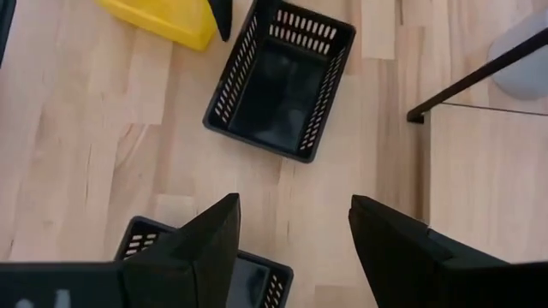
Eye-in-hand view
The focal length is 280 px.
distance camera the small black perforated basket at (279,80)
approximately 13.1 in
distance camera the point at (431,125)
approximately 11.2 in
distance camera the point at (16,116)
approximately 12.2 in
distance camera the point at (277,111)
approximately 12.8 in
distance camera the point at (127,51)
approximately 13.0 in
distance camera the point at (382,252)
approximately 3.2 in
